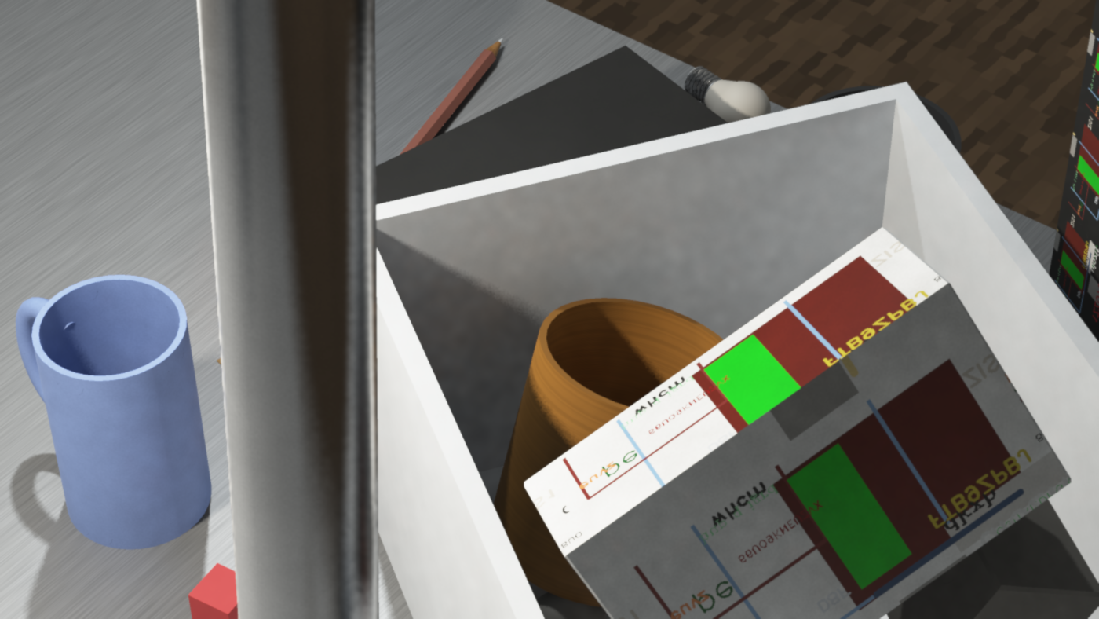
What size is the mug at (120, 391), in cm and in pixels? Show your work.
Physical size ~ 12.5 cm
Edges: (86, 279), (166, 542)
Size in the image = sqrt((166 - 86)**2 + (542 - 279)**2) = 275 px
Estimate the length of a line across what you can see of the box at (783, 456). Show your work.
Physical size ~ 11.1 cm
Edges: (708, 351), (891, 608)
Size in the image = sqrt((891 - 708)**2 + (608 - 351)**2) = 315 px
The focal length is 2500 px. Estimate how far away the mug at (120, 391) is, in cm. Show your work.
Distance from the camera = focal length * physical size / size in the image = 2500 * 12.5 / 275 = 113.6 cm
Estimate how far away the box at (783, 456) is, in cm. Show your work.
Distance from the camera = focal length * physical size / size in the image = 2500 * 11.1 / 315 = 88.1 cm
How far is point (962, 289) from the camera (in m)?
1.074
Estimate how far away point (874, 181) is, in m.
1.124
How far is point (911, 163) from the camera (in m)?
1.095
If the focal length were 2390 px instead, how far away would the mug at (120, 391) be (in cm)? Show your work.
Distance from the camera = focal length * physical size / size in the image = 2390 * 12.5 / 275 = 108.6 cm
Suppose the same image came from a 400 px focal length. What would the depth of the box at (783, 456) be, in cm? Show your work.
Distance from the camera = focal length * physical size / size in the image = 400 * 11.1 / 315 = 14.1 cm
